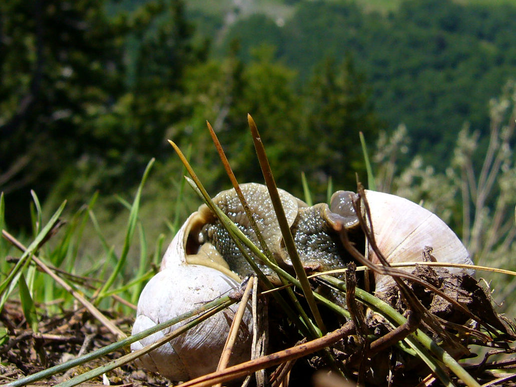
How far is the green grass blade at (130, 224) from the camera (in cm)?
21.5
